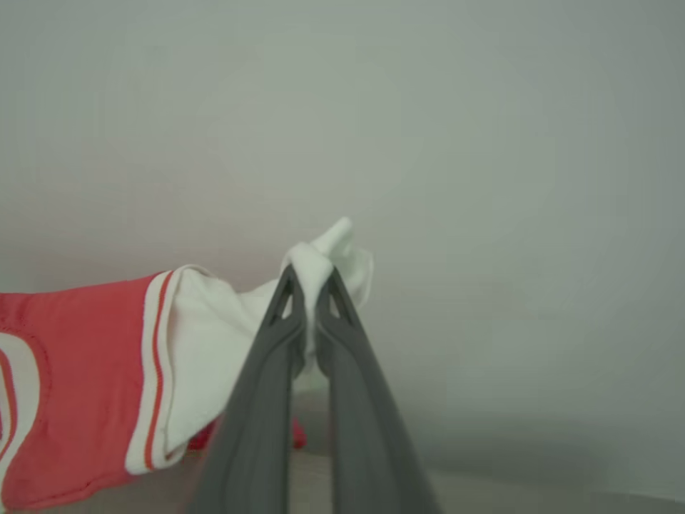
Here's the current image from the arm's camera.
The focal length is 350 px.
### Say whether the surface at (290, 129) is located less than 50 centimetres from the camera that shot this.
Yes

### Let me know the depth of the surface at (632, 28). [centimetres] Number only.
20.2

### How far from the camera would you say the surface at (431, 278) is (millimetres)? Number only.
309

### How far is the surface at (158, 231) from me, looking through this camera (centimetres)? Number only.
29.1

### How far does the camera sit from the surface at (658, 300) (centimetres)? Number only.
31.2

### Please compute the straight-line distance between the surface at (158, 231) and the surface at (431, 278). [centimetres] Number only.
24.0

